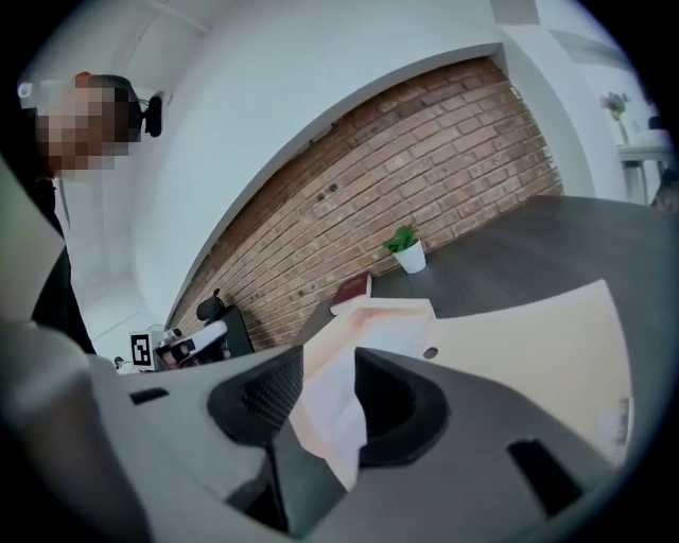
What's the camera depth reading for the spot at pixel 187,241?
Approximately 918 mm
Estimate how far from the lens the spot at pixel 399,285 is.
Approximately 539 mm
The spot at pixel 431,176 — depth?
Approximately 528 mm
